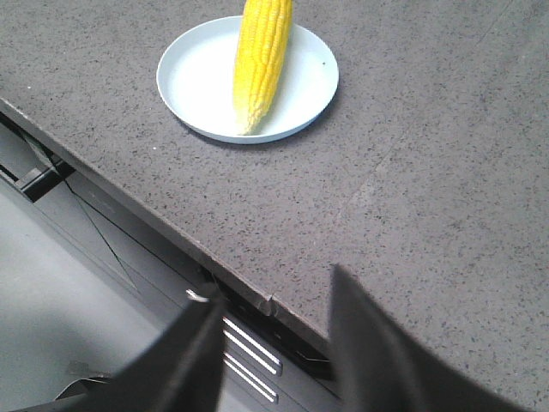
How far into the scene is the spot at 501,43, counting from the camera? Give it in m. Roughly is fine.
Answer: 0.50
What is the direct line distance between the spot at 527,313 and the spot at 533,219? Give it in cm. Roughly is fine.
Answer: 9
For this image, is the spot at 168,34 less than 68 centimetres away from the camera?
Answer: yes
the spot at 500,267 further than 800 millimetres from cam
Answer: no
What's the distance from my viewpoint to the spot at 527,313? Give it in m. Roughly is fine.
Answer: 0.32
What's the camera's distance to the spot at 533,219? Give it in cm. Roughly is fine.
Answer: 36
